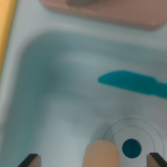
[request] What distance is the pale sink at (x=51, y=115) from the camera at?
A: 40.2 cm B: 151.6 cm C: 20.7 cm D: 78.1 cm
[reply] C
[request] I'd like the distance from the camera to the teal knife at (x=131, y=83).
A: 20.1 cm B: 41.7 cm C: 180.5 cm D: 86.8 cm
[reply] A
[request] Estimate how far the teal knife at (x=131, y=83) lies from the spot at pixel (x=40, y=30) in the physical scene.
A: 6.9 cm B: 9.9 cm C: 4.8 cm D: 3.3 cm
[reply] B
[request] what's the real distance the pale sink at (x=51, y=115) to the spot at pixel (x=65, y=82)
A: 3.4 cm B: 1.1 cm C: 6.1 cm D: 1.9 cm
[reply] A
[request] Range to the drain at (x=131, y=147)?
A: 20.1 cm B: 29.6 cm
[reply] A
